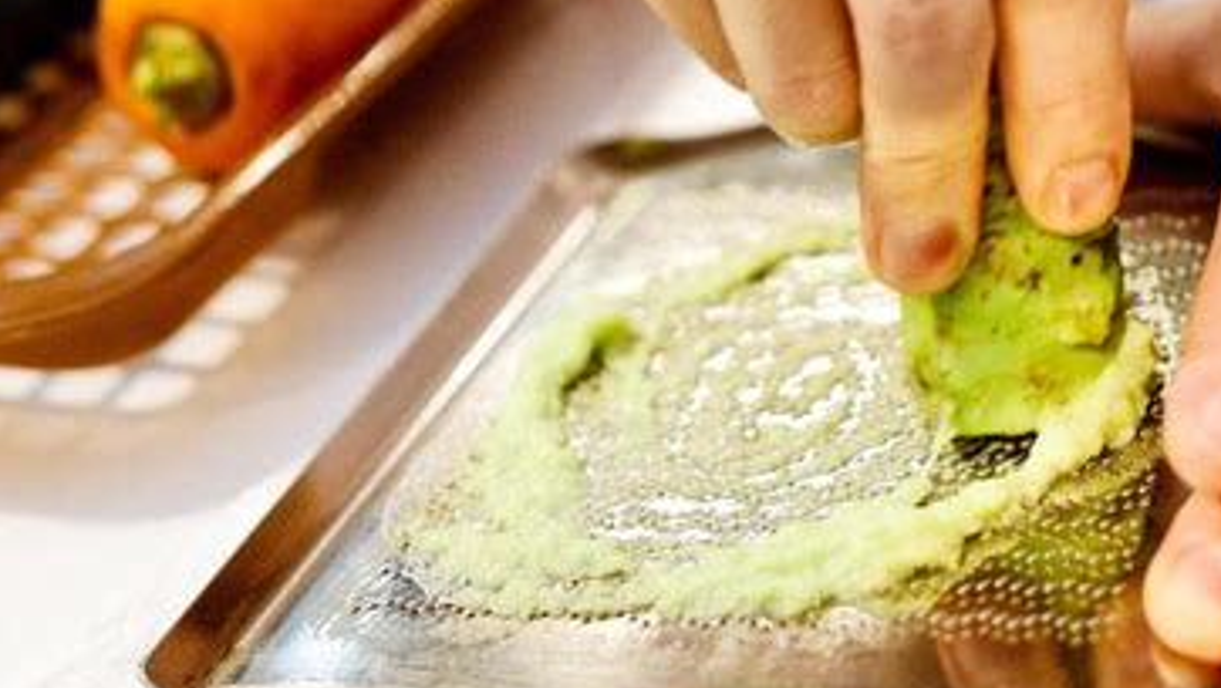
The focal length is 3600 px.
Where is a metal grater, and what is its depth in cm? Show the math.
Pixel: (723, 487)
Edge pixels: (258, 527), (1178, 487)
Apparent size = √((1178 - 258)² + (527 - 487)²) = 921 px
Real size ≈ 16.3 cm
Distance = focal length · real size / apparent size = 3600 · 16.3 / 921 = 63.7 cm
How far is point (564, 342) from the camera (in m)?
0.69
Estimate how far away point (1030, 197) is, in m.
0.62
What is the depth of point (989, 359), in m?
0.64
